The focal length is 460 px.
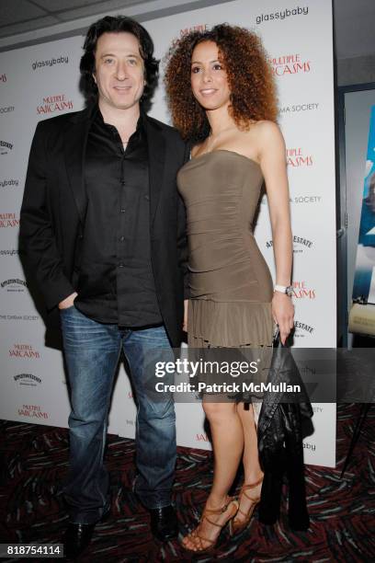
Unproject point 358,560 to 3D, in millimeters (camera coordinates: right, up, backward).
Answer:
(683, -1111, -1831)

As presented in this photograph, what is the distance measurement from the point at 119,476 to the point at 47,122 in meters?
1.86

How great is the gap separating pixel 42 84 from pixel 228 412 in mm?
2372

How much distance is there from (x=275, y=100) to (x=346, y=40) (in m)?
3.47

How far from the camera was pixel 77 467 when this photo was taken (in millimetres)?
1982

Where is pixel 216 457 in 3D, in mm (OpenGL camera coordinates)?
(122, -741, -1935)

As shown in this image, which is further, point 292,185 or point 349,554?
point 292,185

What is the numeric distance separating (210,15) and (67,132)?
125 cm

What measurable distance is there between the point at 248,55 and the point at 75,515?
6.82 ft

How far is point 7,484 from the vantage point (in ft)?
8.18

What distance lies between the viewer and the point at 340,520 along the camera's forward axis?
6.88 ft

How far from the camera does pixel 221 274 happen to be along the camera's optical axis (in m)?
1.84

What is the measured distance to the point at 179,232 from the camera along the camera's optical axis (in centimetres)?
205

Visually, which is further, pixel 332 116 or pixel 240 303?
pixel 332 116

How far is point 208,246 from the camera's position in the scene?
1860 millimetres

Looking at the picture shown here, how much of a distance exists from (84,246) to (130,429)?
5.12ft

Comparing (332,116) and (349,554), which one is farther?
(332,116)

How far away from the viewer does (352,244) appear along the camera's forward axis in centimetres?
527

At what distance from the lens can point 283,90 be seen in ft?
8.16

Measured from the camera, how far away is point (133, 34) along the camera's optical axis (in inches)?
75.2

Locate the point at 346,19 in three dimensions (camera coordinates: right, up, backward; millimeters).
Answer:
(1470, 2425, -4262)
